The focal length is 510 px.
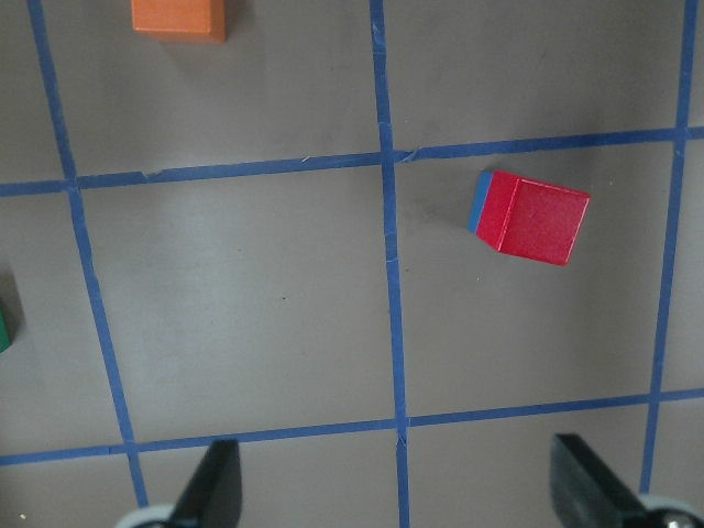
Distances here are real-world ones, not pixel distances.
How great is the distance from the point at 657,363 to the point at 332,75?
383 mm

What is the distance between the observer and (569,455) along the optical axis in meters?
0.132

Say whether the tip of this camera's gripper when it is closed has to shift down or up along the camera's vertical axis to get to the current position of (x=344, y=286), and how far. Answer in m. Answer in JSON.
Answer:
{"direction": "up", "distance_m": 0.039}

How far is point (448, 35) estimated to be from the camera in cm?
38.0

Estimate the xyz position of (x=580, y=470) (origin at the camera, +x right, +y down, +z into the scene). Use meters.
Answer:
(0.055, 0.050, 0.125)

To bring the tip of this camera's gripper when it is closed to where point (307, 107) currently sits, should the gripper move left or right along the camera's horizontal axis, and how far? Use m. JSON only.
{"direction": "left", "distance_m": 0.047}

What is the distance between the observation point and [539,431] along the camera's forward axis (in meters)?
0.480

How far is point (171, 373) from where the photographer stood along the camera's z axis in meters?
0.444

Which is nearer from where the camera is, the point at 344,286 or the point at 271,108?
the point at 271,108

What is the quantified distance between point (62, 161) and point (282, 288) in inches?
7.67

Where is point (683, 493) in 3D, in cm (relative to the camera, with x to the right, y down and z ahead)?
(33.0, 23.0, 50.8)

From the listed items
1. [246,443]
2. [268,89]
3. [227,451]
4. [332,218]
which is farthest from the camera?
[246,443]

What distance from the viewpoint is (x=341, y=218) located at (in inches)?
16.29

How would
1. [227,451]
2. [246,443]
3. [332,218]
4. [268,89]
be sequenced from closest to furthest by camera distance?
[227,451] < [268,89] < [332,218] < [246,443]

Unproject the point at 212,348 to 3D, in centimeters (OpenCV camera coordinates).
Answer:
(-12.1, 7.2, 44.0)

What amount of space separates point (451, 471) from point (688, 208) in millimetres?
313

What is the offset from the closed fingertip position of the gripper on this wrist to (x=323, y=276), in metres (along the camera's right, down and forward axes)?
(-0.037, -0.047, 0.267)

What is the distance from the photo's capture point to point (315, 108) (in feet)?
1.278

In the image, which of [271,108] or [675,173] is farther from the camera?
[675,173]

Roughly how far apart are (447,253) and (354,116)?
135 mm

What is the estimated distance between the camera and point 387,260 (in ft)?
1.396

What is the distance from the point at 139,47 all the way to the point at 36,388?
0.299m

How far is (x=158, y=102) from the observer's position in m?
0.383

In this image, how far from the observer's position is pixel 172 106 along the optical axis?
0.384m

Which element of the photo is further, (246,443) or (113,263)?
(246,443)

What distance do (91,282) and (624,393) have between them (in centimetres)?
47.9

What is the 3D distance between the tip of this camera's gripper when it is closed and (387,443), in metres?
0.333
